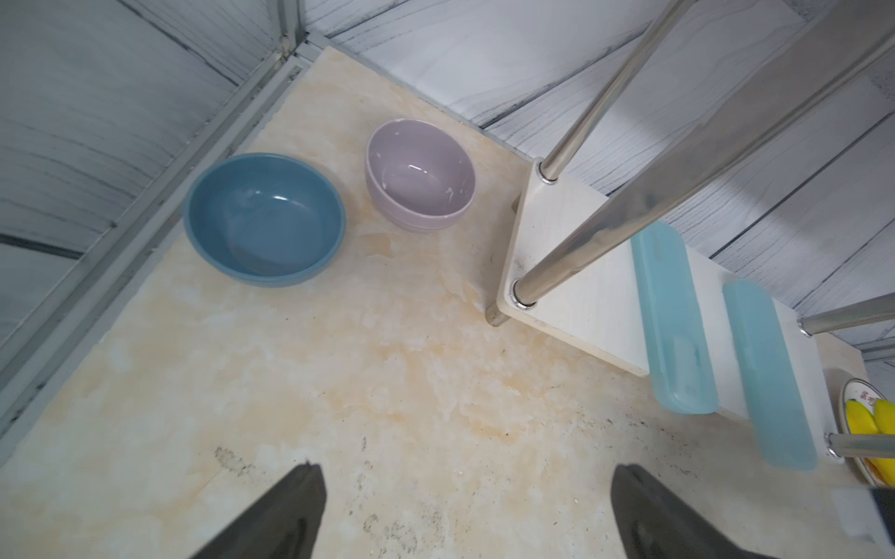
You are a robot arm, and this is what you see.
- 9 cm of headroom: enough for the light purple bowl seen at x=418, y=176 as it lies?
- Yes
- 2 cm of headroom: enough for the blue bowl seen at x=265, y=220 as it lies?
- No
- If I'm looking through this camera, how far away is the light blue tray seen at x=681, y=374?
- 31.8 cm or so.
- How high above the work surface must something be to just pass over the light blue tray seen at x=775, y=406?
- Its top is 8.3 cm up.
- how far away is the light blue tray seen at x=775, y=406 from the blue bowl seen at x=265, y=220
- About 57.2 cm apart.
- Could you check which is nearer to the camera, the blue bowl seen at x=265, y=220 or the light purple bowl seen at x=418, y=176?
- The blue bowl is closer to the camera.
